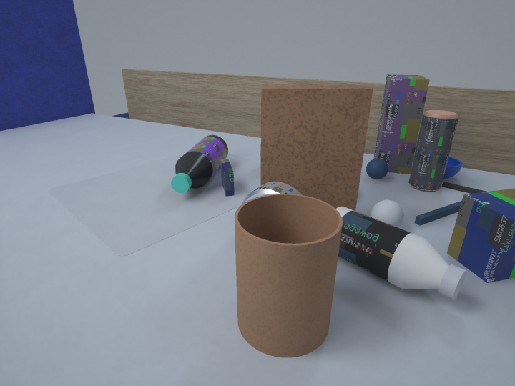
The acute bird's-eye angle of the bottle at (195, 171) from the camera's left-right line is 81 degrees.
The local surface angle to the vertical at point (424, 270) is 25 degrees.
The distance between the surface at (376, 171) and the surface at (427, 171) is 84 millimetres.
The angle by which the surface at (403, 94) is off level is 90 degrees.
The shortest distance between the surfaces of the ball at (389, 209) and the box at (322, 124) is 23 millimetres.
